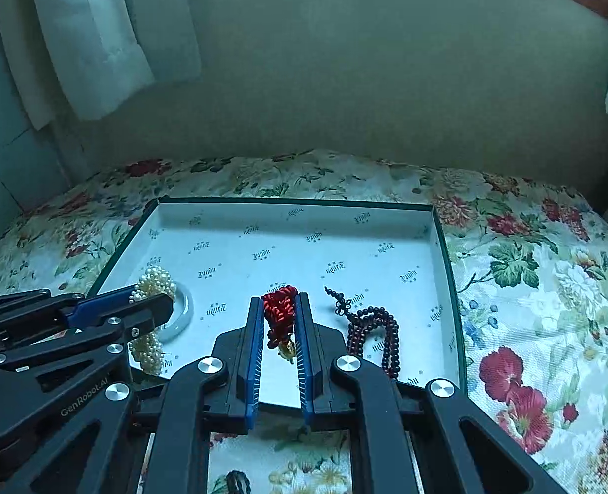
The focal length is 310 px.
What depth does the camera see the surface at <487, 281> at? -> The estimated depth of the surface at <487, 281> from the camera is 26.8 cm.
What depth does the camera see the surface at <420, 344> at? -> The estimated depth of the surface at <420, 344> from the camera is 23.0 cm.
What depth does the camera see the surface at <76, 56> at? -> The estimated depth of the surface at <76, 56> from the camera is 26.1 cm.
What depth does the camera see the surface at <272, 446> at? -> The estimated depth of the surface at <272, 446> from the camera is 18.3 cm.
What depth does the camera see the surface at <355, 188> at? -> The estimated depth of the surface at <355, 188> from the camera is 39.2 cm.
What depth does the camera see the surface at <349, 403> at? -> The estimated depth of the surface at <349, 403> from the camera is 7.1 cm.
